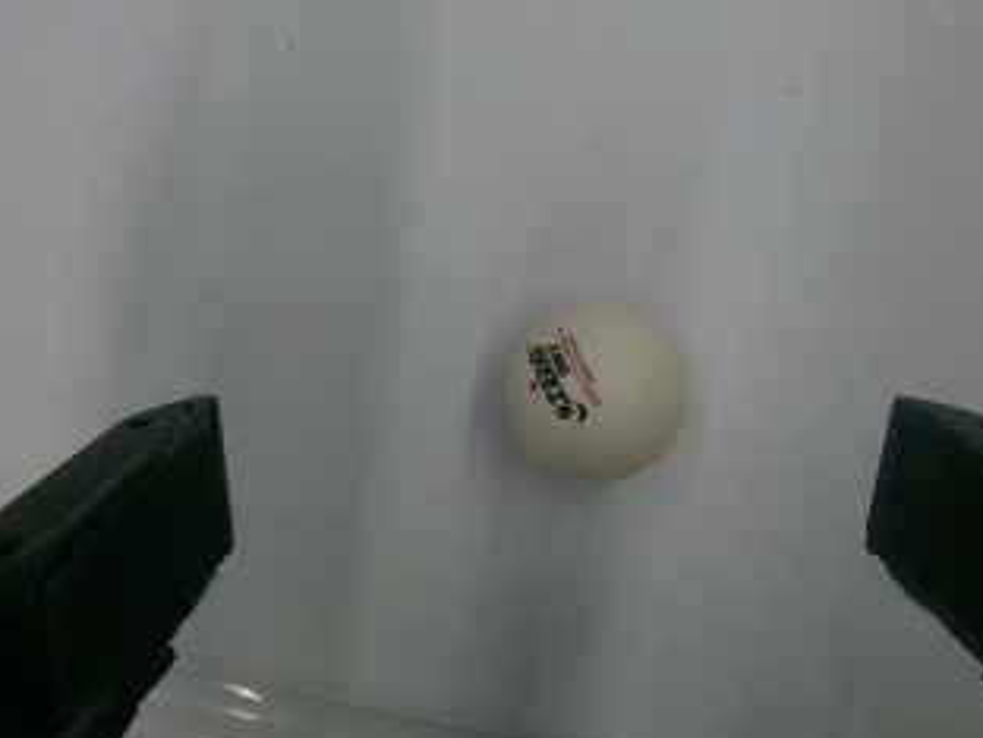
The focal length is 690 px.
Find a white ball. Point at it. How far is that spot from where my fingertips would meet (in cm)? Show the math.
Where the fingertips would meet: at (546, 424), depth ≈ 11.4 cm
White ball: at (597, 373), depth ≈ 13.9 cm
Ahead = object depth − fingertip depth = 13.9 − 11.4 = 2.5 cm
Right of the fingertips ≈ 1.2 cm
Down from the fingertips ≈ -0.9 cm
Total distance = √(ahead² + right² + down²) = √(2.5² + 1.2² + (-0.9)²) = 2.9 cm
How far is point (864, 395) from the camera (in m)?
0.17
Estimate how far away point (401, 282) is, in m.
0.18
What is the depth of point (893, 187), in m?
0.17
